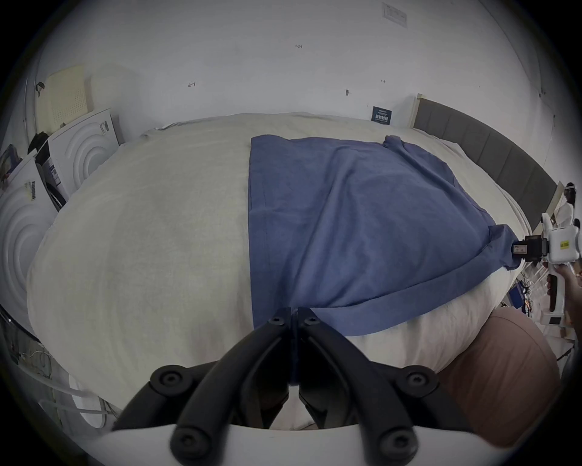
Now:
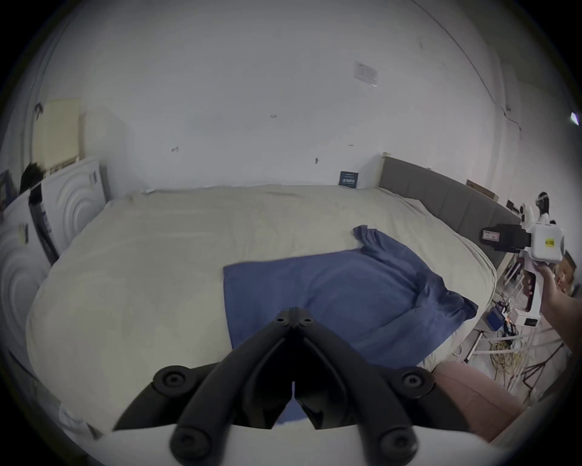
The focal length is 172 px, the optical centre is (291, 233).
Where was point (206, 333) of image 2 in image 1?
[216, 224]
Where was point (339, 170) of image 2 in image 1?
[371, 105]
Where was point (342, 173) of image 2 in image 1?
[374, 108]
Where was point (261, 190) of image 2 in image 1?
[288, 114]
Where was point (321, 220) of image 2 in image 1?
[358, 136]
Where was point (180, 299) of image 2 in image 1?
[188, 192]
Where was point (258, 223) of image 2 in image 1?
[288, 132]
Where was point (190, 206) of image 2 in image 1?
[210, 127]
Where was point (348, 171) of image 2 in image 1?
[381, 107]
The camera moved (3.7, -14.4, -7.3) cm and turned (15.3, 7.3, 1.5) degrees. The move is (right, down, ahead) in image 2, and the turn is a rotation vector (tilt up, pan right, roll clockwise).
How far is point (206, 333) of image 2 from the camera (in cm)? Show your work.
Match in image 1: (216, 224)
Lens distortion: too large to triangulate
Depth ≈ 26.6 cm
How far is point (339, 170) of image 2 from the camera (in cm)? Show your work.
Match in image 1: (371, 105)
Lens distortion: too large to triangulate
Depth ≈ 126.3 cm
